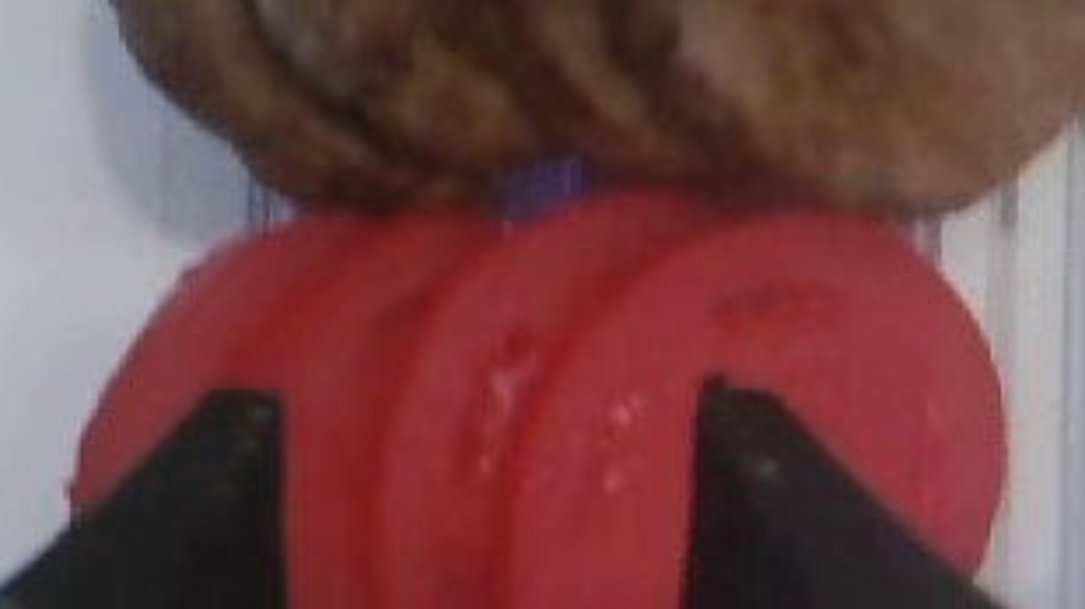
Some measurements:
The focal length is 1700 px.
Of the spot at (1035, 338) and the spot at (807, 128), the spot at (807, 128) is higher.
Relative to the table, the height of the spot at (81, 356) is 0 inches.
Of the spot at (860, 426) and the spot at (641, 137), the spot at (860, 426) is lower.
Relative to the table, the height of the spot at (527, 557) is 2 inches.
